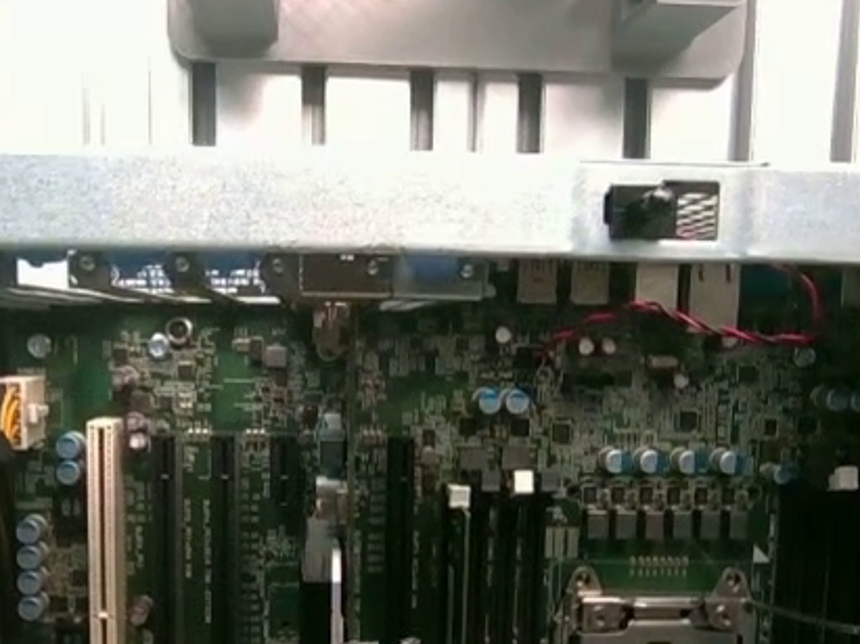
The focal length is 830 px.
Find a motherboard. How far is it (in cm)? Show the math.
Location: (528, 488)
Edges: (18, 526), (775, 517)
Size in pixels = sqrt((775 - 18)^2 + (526 - 517)^2) = 757 px
True size ≈ 27.0 cm
Depth = focal length * true size / size in pixels = 830 * 27.0 / 757 = 29.6 cm
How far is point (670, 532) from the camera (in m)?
0.295
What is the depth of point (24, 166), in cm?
13.3
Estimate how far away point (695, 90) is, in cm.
30.5
